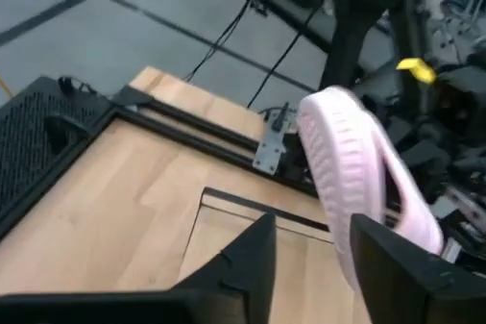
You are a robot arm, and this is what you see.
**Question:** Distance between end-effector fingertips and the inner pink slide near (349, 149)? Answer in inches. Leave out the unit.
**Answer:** 2.3

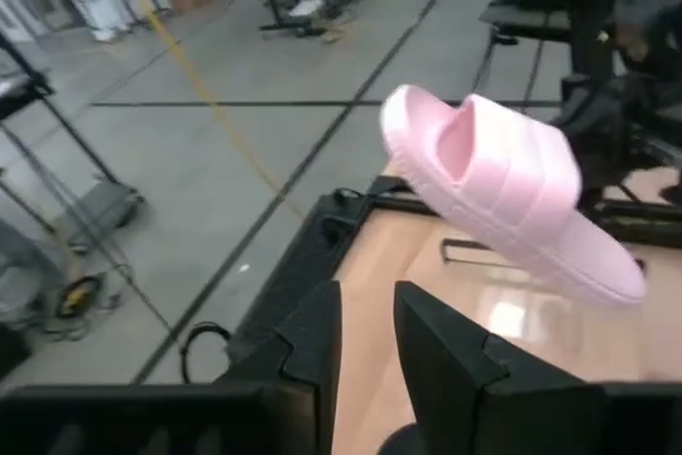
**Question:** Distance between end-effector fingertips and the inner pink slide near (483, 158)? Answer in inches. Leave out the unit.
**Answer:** 6.7

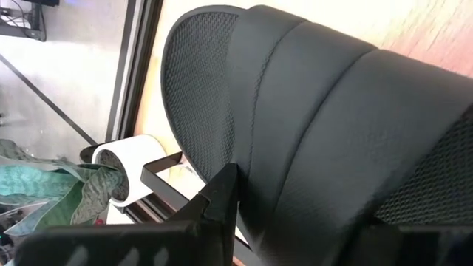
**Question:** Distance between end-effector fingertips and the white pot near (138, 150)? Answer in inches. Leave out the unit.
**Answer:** 11.8

